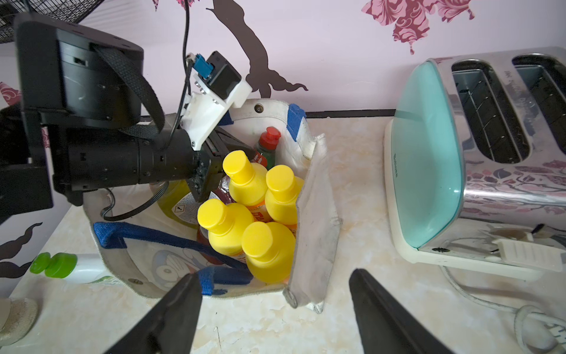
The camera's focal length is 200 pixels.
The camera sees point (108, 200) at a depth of 25.9 centimetres.
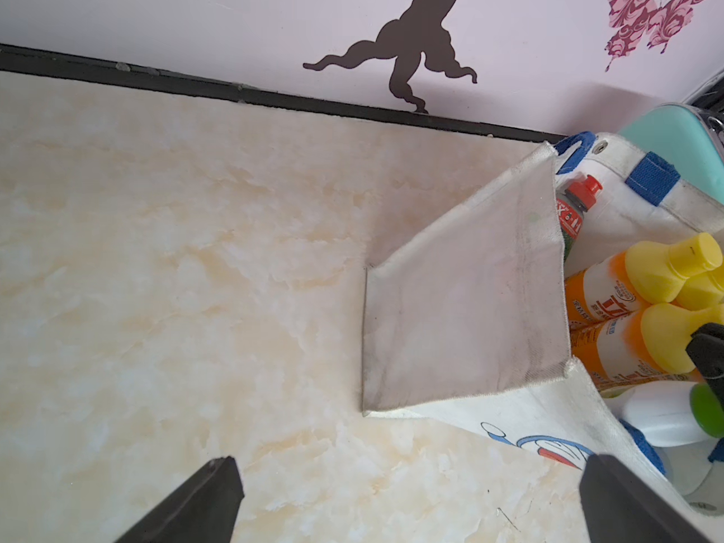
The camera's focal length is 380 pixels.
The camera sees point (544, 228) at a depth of 22.2 centimetres.
